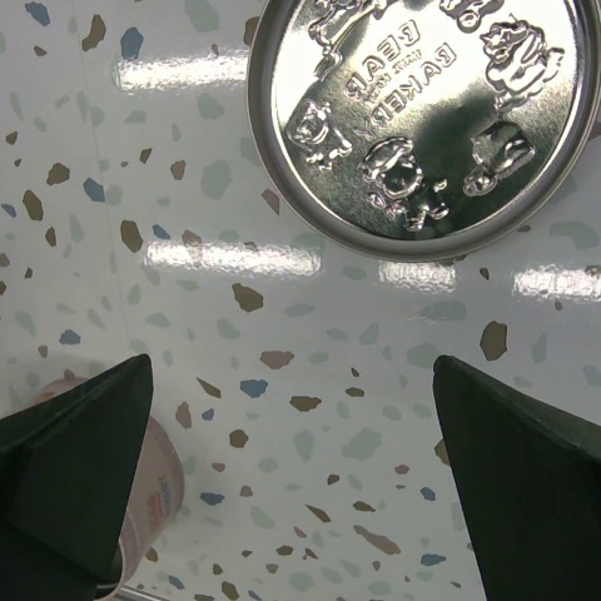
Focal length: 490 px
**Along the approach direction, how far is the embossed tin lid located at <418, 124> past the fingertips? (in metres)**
0.11

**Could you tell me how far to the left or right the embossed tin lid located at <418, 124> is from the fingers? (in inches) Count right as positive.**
2

